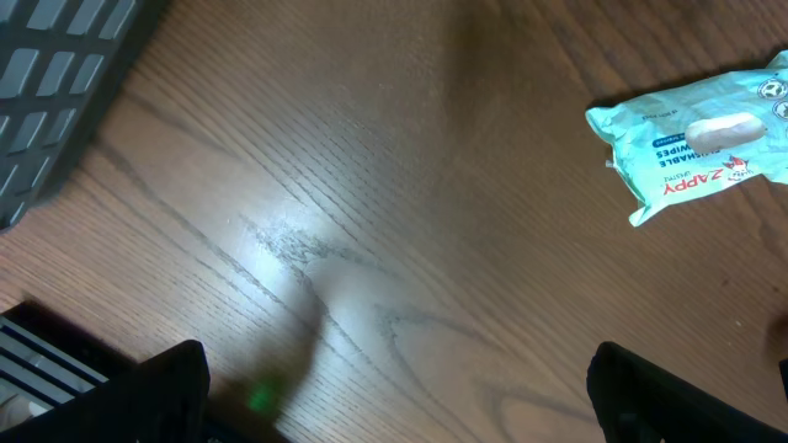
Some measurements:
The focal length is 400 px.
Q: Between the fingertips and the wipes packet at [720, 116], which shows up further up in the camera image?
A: the wipes packet at [720, 116]
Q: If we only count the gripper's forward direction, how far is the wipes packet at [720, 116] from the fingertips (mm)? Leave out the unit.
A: 172
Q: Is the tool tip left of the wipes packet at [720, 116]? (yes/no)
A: yes
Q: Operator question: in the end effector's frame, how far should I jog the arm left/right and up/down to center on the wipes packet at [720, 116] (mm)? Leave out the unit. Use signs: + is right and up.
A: (196, 25)
